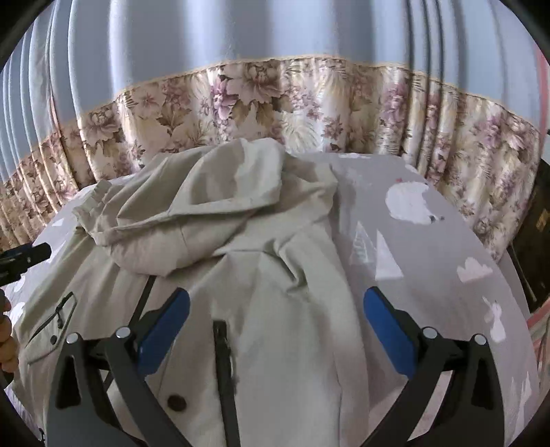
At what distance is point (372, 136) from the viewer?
1.742 feet

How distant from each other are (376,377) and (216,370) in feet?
0.42

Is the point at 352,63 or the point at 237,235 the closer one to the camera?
the point at 237,235

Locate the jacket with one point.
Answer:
[275,275]

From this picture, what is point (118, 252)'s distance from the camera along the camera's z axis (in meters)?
0.20

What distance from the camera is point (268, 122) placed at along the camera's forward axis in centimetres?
53.2

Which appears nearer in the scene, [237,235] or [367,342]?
[367,342]

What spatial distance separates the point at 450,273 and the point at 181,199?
333 mm

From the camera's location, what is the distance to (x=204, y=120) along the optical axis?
0.52 meters

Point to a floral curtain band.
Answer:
(275, 103)

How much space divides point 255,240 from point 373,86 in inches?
21.74

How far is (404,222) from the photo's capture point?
258 millimetres

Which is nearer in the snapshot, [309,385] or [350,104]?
[309,385]

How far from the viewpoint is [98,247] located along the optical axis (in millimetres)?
238

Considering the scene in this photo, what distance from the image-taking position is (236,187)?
26.6 centimetres

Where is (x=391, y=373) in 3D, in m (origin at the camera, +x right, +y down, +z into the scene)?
(0.092, 0.117, 0.119)

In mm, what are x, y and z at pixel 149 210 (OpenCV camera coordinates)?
(-166, -20, 242)

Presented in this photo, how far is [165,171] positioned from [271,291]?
21.0 cm

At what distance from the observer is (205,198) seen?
0.25 m
